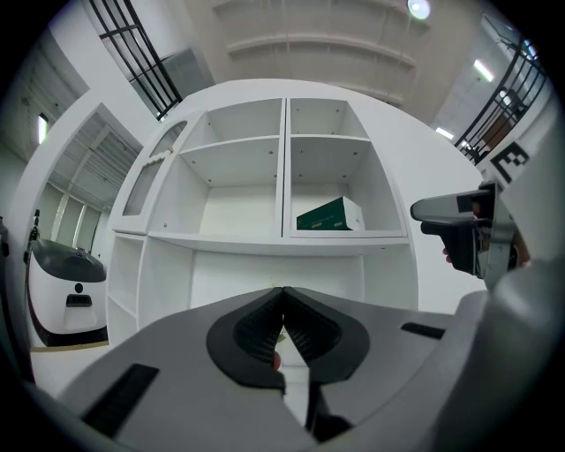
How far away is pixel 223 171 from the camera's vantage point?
1.665ft

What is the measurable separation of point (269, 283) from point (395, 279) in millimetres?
393

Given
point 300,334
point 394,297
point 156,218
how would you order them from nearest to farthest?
point 300,334 → point 394,297 → point 156,218

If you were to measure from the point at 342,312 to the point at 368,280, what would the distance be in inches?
17.41

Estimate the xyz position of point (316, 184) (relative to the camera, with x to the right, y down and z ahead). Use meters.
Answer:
(0.157, -0.176, 0.562)

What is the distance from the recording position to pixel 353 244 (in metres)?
0.24

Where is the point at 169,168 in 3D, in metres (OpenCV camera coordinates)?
(-0.389, -0.198, 0.364)

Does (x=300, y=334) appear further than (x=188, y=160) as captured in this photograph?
No

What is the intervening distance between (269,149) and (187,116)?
1.844 feet

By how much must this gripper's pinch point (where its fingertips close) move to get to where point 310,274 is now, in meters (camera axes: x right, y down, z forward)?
(0.098, 0.127, 0.344)

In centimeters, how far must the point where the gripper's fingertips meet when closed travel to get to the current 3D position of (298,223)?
27.0

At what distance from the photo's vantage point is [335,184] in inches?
21.74

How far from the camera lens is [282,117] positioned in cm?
39.7

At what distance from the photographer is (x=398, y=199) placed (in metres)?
0.26

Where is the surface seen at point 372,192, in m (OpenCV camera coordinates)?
(0.282, -0.102, 0.359)

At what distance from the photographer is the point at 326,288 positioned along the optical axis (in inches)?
16.99

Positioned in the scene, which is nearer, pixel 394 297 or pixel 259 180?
pixel 394 297

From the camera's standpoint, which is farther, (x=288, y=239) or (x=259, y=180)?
(x=259, y=180)

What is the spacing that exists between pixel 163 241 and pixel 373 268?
2.283 feet

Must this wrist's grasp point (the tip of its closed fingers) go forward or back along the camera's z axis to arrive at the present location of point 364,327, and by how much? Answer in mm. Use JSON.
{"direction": "back", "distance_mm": 61}

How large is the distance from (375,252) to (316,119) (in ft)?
2.08

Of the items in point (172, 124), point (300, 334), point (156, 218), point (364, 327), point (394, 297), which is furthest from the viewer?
point (172, 124)

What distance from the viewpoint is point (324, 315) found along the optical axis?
0.06m

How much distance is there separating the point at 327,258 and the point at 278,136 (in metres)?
0.44

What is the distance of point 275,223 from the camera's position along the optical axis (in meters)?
0.27

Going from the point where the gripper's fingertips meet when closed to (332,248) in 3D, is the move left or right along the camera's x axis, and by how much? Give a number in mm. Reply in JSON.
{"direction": "right", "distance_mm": 106}

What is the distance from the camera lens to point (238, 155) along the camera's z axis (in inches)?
16.93
